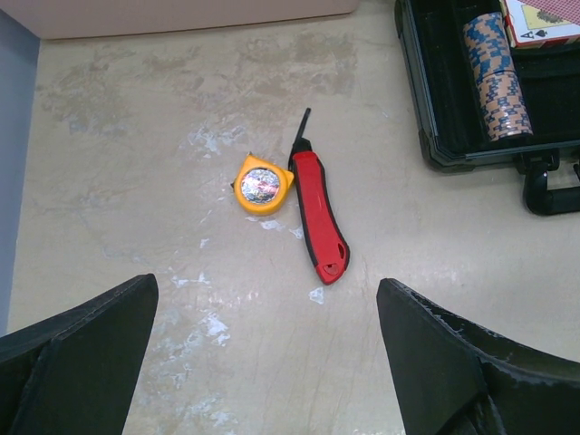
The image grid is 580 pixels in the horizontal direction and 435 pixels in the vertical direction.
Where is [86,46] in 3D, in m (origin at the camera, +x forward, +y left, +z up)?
(0.484, 0.255, 0.214)

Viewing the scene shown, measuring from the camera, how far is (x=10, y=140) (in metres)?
0.46

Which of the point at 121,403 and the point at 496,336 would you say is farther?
the point at 121,403

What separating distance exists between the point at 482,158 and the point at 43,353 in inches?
15.54

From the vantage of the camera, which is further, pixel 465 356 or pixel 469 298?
pixel 469 298

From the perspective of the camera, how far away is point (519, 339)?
388 millimetres

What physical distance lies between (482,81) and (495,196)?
121 millimetres

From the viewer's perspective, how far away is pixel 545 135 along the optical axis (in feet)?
1.26

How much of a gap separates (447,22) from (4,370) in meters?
0.51

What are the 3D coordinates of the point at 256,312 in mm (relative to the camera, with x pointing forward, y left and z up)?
(407, 35, -99)

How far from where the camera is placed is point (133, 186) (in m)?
0.44

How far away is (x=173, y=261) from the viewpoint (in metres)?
0.42

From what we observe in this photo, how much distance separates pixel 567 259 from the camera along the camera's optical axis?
0.40 metres

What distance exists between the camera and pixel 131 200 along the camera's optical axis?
439 millimetres

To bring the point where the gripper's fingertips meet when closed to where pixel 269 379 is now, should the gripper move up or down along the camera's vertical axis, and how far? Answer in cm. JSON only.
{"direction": "down", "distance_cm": 13.8}

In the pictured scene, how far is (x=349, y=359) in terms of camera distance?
0.39 meters

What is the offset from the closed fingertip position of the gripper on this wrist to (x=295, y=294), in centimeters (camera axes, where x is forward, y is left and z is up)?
(26.0, -1.5, -5.6)

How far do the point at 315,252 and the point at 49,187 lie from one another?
0.32 metres

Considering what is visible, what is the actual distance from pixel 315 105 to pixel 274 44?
0.311 feet

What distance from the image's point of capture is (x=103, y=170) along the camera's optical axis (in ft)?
1.47

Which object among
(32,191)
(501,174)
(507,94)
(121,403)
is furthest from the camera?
(32,191)

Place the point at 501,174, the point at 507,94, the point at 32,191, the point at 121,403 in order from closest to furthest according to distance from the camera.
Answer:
the point at 121,403 → the point at 507,94 → the point at 501,174 → the point at 32,191

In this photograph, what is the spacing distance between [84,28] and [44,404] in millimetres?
506

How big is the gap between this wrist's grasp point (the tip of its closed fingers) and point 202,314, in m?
0.28

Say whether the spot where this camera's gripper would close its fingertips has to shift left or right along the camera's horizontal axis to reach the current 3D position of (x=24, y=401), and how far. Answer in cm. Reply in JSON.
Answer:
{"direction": "left", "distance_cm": 4.1}

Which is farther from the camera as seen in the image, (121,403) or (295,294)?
(295,294)

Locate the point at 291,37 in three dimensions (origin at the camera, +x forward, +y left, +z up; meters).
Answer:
(0.470, -0.002, 0.216)
